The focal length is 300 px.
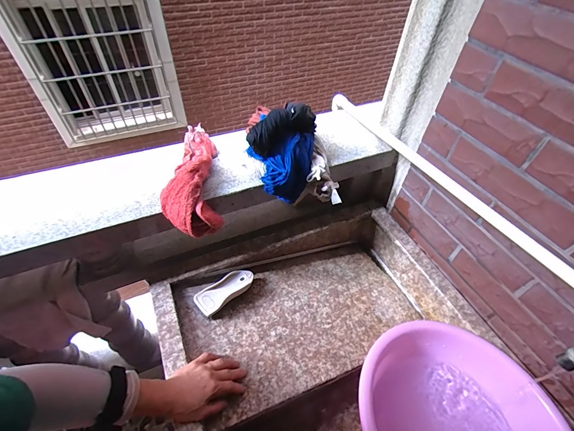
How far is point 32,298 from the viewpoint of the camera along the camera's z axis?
0.618 m

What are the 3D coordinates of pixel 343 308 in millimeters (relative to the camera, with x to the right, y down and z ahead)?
(136, 223, 722)

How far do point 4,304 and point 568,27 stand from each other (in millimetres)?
1025

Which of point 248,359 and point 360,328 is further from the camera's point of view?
point 360,328

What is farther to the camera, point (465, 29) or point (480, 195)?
point (480, 195)

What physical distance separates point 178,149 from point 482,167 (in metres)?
0.613

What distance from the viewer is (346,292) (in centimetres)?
75.7

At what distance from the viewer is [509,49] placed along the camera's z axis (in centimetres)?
43.4

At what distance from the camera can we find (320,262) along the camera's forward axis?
80.5cm

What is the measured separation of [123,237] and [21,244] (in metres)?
0.146

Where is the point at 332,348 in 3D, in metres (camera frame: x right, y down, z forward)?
(0.099, 0.284, 0.646)

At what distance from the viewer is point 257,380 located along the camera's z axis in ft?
1.859

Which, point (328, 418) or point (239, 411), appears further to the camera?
point (328, 418)

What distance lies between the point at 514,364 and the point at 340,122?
62.9cm

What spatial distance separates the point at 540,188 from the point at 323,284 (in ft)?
1.551

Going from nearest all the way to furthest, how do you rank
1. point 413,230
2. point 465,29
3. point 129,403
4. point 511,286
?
point 129,403, point 465,29, point 511,286, point 413,230

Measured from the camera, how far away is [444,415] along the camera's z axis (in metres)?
0.556

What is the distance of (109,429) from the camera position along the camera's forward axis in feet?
1.369

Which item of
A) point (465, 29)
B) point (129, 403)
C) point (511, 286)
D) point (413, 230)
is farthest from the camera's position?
point (413, 230)

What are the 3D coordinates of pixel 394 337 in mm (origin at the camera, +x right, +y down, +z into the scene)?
(195, 221, 546)

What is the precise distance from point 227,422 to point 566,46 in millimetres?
732

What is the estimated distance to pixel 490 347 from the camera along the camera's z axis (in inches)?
22.57

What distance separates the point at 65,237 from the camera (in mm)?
507
